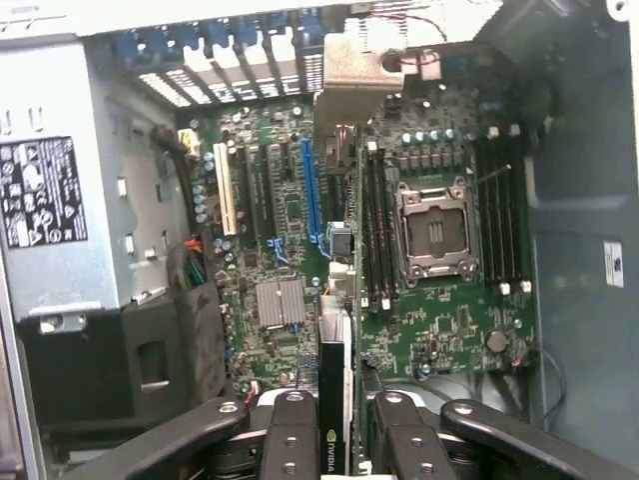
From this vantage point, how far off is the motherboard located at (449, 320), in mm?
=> 389
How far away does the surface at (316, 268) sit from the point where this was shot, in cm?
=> 39
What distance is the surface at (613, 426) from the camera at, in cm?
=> 29
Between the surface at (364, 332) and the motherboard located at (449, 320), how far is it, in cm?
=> 9
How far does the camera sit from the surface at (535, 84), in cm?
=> 34
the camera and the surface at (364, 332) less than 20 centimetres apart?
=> No
